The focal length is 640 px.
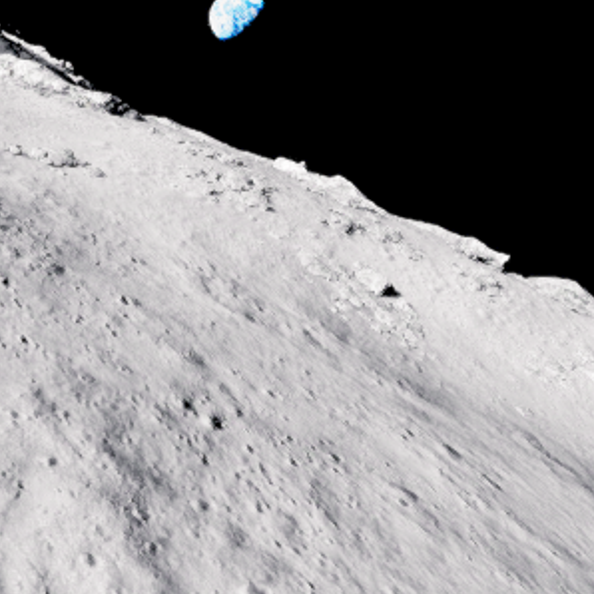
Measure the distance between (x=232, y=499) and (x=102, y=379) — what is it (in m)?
5.25

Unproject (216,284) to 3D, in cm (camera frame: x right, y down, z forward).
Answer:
(-381, -71, 3390)

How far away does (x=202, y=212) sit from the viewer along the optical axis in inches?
1739

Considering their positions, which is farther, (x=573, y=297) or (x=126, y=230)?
(x=573, y=297)

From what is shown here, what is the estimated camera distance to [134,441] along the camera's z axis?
54.5 feet

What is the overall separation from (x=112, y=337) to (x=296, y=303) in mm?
16309

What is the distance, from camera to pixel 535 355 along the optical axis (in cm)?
4481

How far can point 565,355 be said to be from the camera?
4675 centimetres

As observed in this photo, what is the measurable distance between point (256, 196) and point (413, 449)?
3005 centimetres

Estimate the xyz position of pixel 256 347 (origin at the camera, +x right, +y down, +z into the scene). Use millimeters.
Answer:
(-1419, 2006, 26536)

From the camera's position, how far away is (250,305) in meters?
32.7

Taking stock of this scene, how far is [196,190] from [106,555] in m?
37.1

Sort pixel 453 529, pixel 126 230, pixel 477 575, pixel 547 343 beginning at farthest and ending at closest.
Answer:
1. pixel 547 343
2. pixel 126 230
3. pixel 453 529
4. pixel 477 575

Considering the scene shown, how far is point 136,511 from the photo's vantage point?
14.3 meters

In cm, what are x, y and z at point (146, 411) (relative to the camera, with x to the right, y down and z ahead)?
(-376, 298, 1811)

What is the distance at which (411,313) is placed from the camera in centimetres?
4276

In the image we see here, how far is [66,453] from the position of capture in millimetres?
15198

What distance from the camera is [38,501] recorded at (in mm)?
13482

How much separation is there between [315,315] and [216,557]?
75.5 feet

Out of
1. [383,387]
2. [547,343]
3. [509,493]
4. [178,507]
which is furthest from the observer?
[547,343]

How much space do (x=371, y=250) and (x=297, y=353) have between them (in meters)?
23.4

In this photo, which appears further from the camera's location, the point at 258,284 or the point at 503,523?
the point at 258,284

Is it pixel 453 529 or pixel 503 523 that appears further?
pixel 503 523
